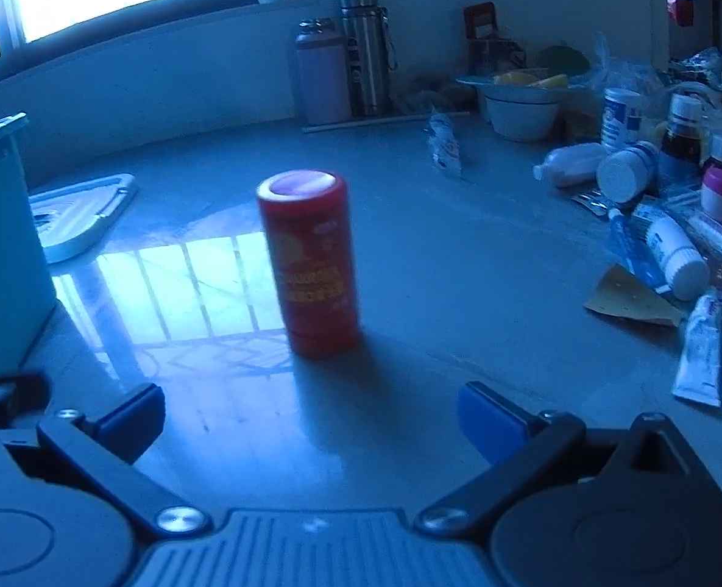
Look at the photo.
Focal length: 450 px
- Which is the far one, the white tray located at (81, 217) or the bowl located at (523, 110)?
- The bowl.
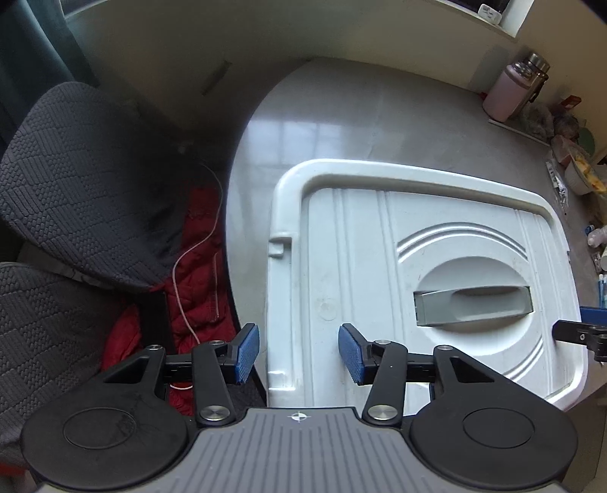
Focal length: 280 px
- Which is the far one, pixel (285, 47) or the large white plastic box lid located at (356, 265)?
- Pixel (285, 47).
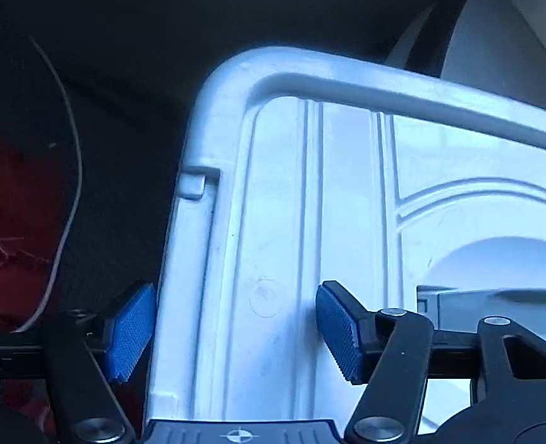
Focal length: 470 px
- Which is the far one, the red cloth located at (6, 234) or pixel (369, 403)?
- The red cloth located at (6, 234).
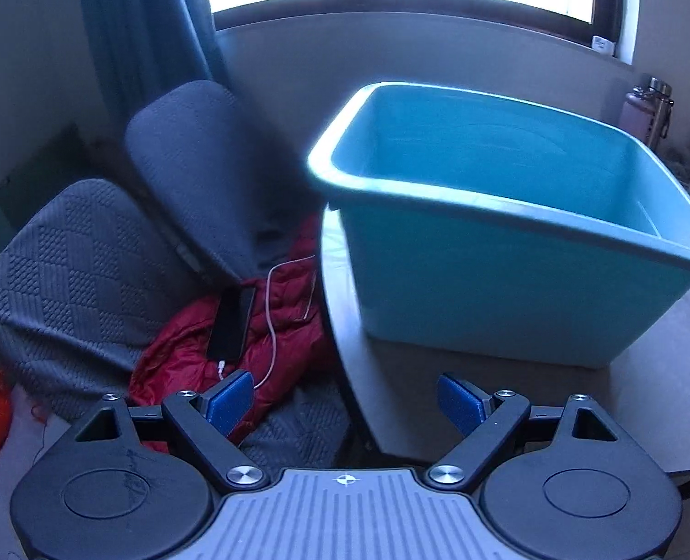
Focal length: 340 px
- Which is the far one, the chair located at (77, 270) or the red jacket located at (288, 316)?
- The red jacket.
